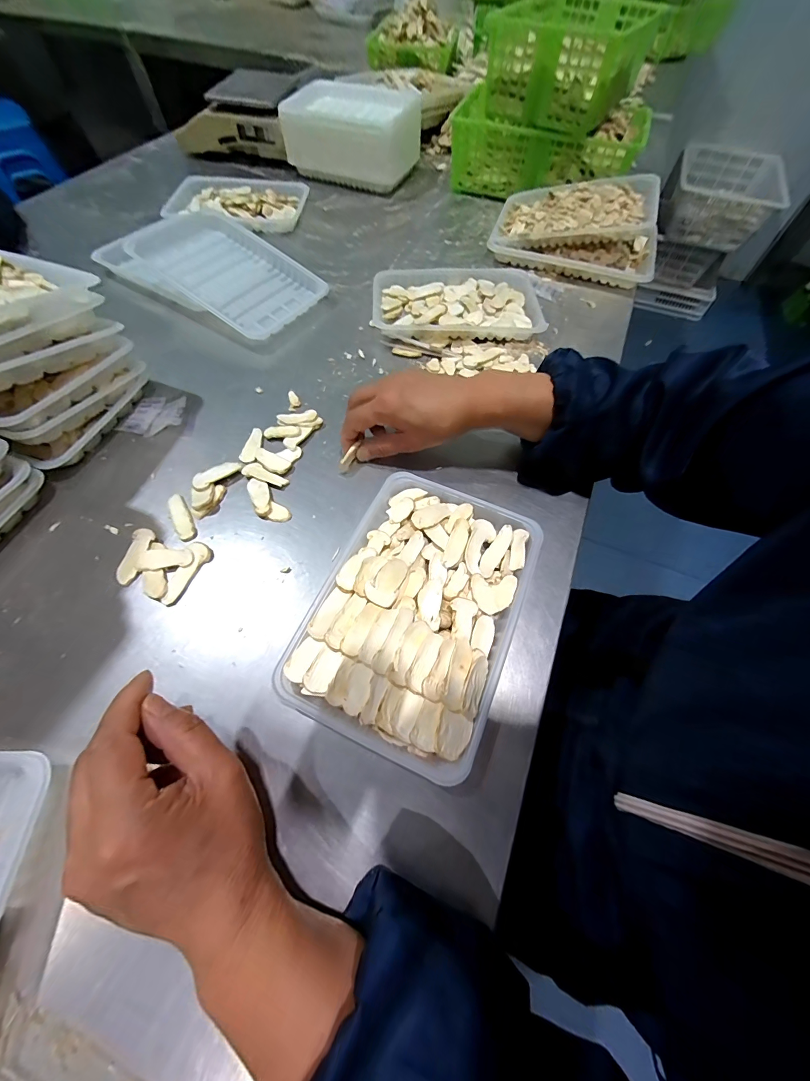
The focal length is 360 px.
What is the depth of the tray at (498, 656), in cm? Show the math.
Edge pixels: (483, 500), (361, 746)
True span ≈ 23.9 cm
Span in the image = sqrt((483 - 361)^2 + (746 - 500)^2) = 275 px
Depth = focal length * true span / span in the image = 360 * 23.9 / 275 = 31.3 cm
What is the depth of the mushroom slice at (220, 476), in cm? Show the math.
Edge pixels: (191, 485), (241, 464)
True span ≈ 5.8 cm
Span in the image = sqrt((241 - 191)^2 + (485 - 464)^2) = 54 px
Depth = focal length * true span / span in the image = 360 * 5.8 / 54 = 38.7 cm
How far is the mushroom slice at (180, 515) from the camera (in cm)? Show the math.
Edge pixels: (174, 494), (189, 541)
True span ≈ 5.0 cm
Span in the image = sqrt((189 - 174)^2 + (541 - 494)^2) = 49 px
Depth = focal length * true span / span in the image = 360 * 5.0 / 49 = 36.7 cm
